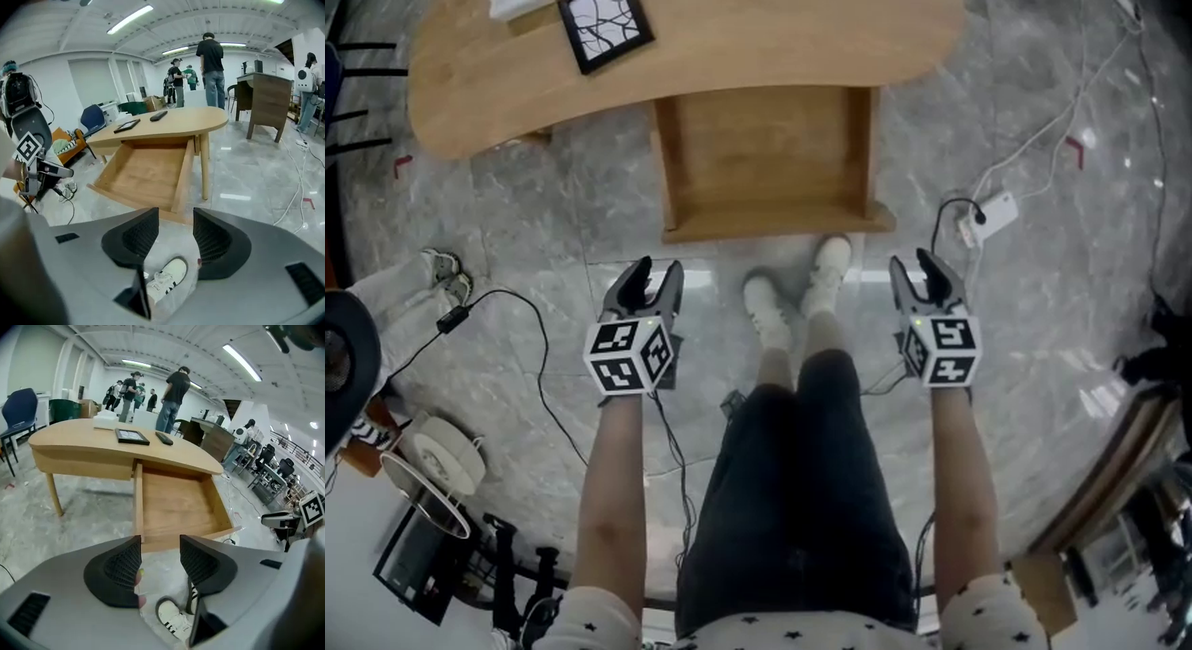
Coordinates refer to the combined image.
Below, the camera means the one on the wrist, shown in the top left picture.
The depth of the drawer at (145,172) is 0.376 m.
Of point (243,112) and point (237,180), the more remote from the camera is point (243,112).
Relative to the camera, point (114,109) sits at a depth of 2.335 m.
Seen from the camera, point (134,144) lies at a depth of 0.512 m.
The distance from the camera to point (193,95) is 1.685 m.
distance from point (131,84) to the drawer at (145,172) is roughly 4.906 m
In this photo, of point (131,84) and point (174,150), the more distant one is point (131,84).
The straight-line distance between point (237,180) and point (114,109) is 3.040 m.
